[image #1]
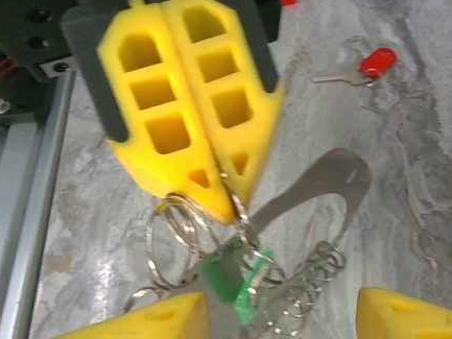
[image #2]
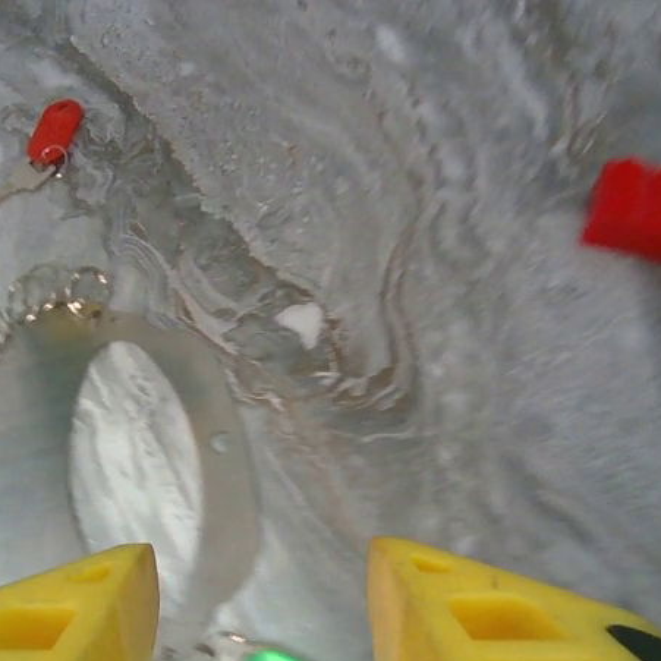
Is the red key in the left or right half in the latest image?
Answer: left
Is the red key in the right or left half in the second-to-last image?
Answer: right
